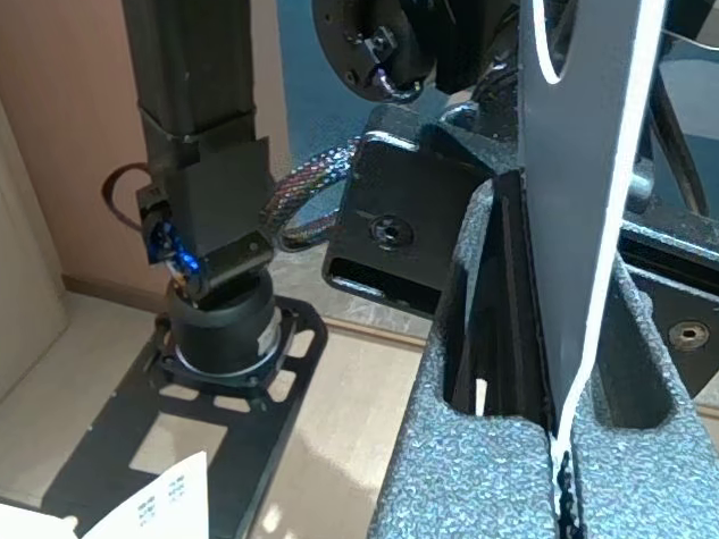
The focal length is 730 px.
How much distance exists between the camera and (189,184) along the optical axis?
0.509m

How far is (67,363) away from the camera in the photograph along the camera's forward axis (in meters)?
1.280

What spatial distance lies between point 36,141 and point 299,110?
903 mm

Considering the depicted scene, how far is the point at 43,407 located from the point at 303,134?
923 millimetres

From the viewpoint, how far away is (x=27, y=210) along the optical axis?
1.205m

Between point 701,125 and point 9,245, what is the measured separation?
1682mm

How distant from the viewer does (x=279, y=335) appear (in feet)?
2.166

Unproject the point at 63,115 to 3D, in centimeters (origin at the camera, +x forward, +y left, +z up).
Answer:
(112.5, 43.0, 22.8)

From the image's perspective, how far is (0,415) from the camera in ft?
3.986

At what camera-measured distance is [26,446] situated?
1167mm

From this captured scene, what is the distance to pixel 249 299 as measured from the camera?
0.609 metres

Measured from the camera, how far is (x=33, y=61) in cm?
107.6

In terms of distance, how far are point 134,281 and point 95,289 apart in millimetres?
80

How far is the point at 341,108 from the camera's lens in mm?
1923

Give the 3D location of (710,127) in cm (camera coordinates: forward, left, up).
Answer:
(191.3, -96.9, 39.5)

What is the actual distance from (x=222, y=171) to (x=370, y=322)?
3.026 feet

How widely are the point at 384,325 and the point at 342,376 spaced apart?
13.6 centimetres

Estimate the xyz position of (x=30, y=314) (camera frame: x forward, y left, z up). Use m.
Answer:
(1.250, 0.521, -0.070)
